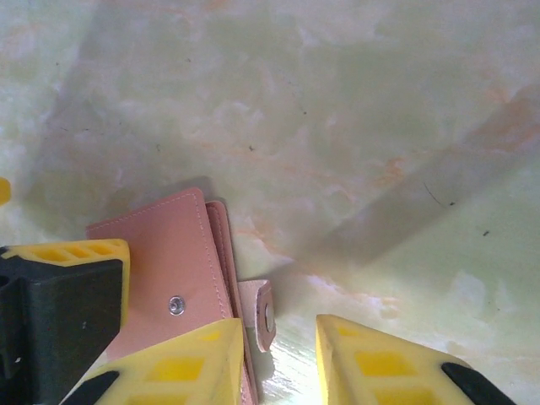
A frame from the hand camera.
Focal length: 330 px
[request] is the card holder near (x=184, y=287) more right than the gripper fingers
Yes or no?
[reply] no
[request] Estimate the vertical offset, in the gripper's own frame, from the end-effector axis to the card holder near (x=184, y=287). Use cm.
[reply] Move the gripper 3.4 centimeters down.
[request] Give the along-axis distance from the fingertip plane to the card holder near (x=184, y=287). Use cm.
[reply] Around 6.1 centimeters to go.
